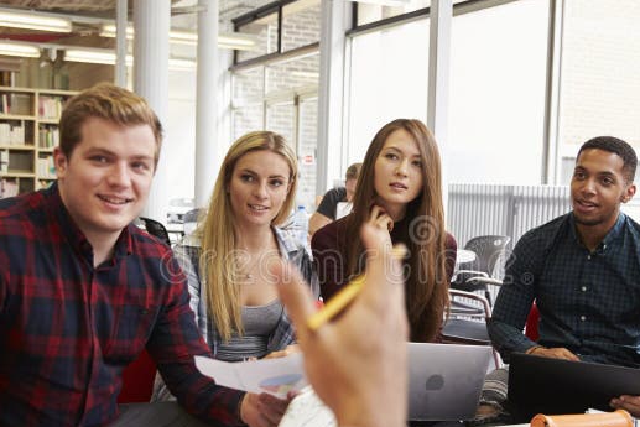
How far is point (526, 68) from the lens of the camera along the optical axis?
272 inches

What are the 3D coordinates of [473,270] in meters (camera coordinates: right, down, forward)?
(1.12, 0.42, 5.69)

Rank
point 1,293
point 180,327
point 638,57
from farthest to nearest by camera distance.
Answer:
point 638,57, point 180,327, point 1,293

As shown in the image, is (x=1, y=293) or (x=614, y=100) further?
(x=614, y=100)

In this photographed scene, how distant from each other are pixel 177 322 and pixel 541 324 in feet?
5.28

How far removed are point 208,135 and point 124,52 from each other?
1.37m

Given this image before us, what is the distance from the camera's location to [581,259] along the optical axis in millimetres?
3017

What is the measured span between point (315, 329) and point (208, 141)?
30.5 feet

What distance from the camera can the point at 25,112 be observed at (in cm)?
1081

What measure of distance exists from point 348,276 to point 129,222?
1.22 m

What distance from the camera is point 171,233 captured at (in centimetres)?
838

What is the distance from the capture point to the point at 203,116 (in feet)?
32.0

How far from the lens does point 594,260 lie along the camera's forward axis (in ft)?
9.82

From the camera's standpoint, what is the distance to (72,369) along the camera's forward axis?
75.1 inches

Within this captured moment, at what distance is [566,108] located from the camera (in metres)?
6.46

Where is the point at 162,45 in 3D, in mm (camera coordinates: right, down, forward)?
(-1533, -1640, 7822)

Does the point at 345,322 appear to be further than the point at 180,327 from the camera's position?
No

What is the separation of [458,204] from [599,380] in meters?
5.09

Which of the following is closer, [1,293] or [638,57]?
[1,293]

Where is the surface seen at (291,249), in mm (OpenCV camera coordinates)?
(-105, 134, 2920)

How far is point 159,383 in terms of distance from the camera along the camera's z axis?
241 centimetres

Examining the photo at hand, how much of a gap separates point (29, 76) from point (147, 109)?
35.7 feet

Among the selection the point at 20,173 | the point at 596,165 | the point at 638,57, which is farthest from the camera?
the point at 20,173
